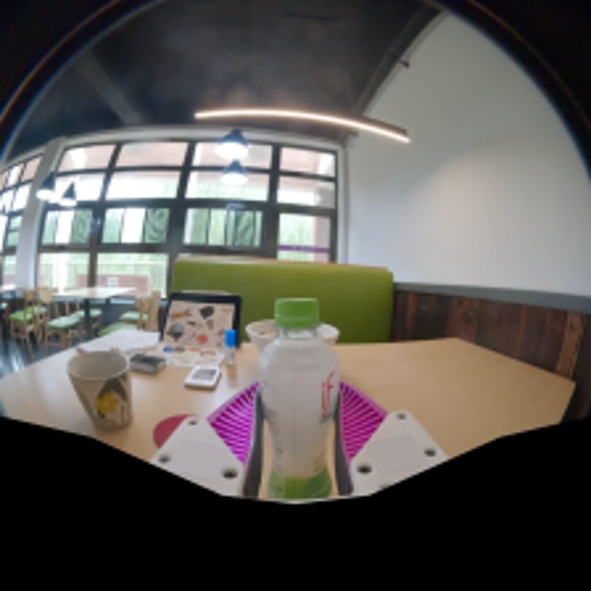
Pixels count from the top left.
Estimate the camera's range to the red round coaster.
227 millimeters
